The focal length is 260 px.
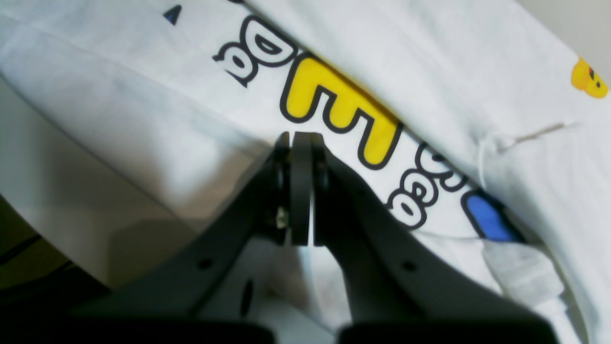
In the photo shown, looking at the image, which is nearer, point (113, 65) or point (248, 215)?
point (248, 215)

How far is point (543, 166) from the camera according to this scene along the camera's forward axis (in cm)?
13.7

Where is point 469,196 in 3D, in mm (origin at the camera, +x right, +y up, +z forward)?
(89, -13, 142)

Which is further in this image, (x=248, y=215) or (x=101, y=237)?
(x=101, y=237)

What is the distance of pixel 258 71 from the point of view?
129 millimetres

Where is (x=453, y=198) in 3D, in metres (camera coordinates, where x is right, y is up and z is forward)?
(0.079, -0.014, 0.140)

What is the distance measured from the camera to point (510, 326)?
1.54 inches

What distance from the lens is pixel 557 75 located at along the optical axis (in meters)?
0.147

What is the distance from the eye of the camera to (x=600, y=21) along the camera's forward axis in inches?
6.14

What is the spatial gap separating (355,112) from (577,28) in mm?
148

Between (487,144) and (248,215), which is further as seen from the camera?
(487,144)

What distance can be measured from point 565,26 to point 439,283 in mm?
194

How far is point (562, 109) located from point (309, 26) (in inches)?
5.84

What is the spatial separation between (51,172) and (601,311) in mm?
284

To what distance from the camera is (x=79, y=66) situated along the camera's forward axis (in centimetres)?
12.0

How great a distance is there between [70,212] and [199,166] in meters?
0.061

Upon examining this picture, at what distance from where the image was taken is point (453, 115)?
0.135m

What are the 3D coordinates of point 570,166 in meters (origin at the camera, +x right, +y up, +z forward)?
(0.144, 0.003, 0.141)

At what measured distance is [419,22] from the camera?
5.53 inches

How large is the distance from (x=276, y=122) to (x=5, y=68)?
127 mm

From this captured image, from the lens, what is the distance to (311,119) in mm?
134
